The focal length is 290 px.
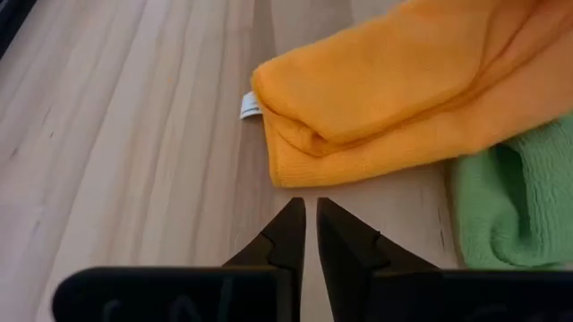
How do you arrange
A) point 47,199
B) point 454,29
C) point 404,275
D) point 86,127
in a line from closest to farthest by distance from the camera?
point 404,275
point 454,29
point 47,199
point 86,127

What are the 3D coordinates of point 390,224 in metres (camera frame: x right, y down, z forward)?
(0.064, 0.038, 0.181)

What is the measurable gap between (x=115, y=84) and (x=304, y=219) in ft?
0.780

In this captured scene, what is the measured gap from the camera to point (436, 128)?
164 millimetres

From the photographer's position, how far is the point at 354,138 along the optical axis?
0.177 meters

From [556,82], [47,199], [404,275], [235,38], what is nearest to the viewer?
[404,275]

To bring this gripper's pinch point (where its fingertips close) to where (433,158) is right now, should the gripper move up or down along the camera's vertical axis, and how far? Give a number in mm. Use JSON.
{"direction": "up", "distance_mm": 22}

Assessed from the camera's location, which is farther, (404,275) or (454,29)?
(454,29)

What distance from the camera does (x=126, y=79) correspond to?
0.252 m

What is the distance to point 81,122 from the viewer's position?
0.235 meters

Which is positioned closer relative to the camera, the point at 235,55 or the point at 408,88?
the point at 408,88

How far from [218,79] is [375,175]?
151mm

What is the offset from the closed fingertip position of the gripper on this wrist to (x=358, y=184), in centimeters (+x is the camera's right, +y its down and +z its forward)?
(3.6, -0.5, 8.4)

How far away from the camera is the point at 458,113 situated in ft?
0.537

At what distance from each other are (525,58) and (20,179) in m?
0.337

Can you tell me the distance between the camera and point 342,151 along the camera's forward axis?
0.180 m

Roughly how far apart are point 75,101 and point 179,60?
94 mm

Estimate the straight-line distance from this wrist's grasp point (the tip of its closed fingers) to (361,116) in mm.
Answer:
89

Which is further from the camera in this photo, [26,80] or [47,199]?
[26,80]

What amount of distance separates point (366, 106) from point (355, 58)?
32mm

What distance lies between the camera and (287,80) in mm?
187

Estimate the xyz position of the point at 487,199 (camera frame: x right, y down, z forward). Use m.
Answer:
(0.114, 0.021, 0.165)

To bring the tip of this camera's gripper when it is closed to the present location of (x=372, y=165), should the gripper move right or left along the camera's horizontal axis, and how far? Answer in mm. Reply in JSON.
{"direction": "right", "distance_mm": 39}

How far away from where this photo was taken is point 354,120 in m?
0.177

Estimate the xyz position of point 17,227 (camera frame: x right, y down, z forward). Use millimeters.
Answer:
(-187, 44, 198)

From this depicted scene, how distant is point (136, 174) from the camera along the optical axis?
210 mm

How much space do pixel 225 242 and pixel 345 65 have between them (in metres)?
0.135
